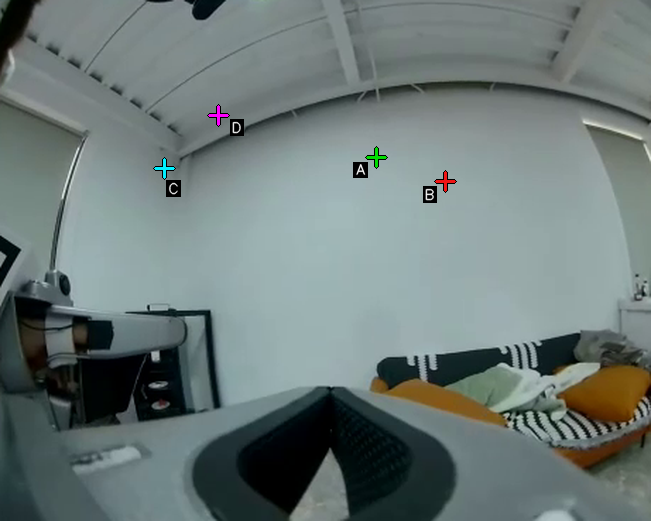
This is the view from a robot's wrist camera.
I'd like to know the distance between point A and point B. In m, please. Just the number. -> 0.52
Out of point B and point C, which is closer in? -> point B
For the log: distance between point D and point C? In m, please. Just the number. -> 0.75
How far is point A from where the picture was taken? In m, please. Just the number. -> 1.46
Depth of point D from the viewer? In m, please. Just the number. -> 1.72
